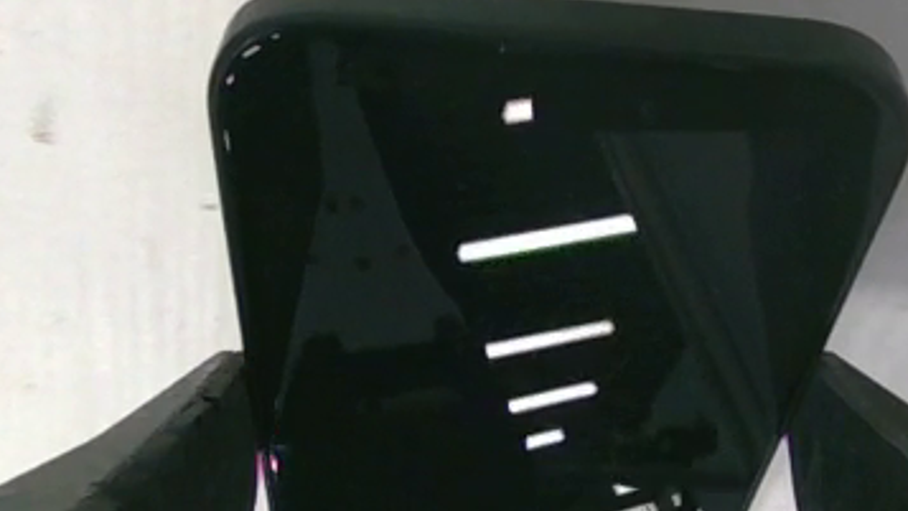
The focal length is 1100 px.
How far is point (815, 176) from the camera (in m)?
0.117
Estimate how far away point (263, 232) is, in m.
0.120
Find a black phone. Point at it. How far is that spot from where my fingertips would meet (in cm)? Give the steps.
Where the fingertips would meet: at (531, 373), depth ≈ 14.9 cm
Black phone: at (555, 311), depth ≈ 13.0 cm
Ahead = object depth - fingertip depth = 13.0 - 14.9 = -1.9 cm
Right of the fingertips ≈ 0.3 cm
Down from the fingertips ≈ -1.0 cm
Straight-line distance = √(ahead² + right² + down²) = √((-1.9)² + 0.3² + (-1.0)²) = 2.2 cm
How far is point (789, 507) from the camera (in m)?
0.185
